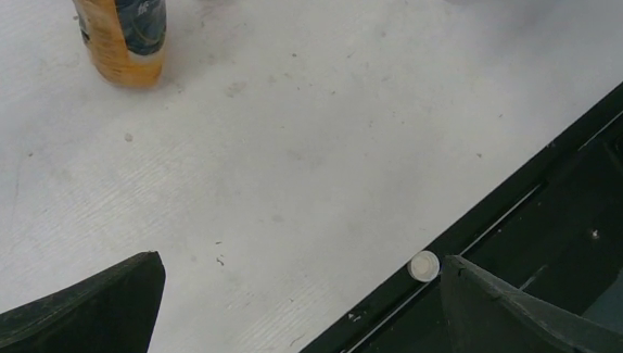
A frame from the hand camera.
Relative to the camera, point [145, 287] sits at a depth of 5.2 inches.
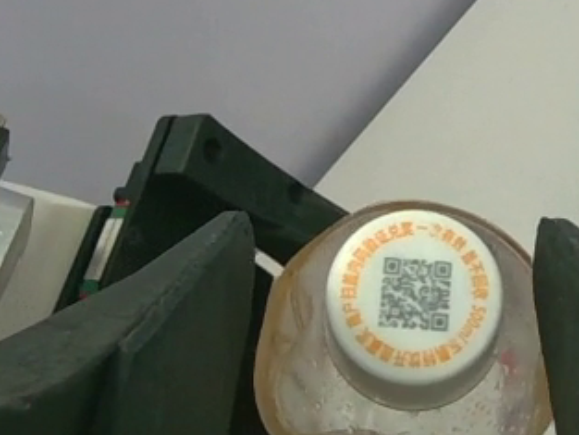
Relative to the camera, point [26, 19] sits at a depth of 22.4 inches.
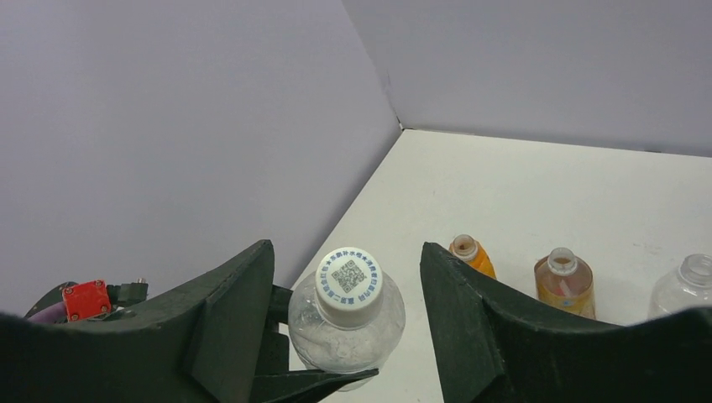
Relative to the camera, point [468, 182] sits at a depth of 31.4 inches.
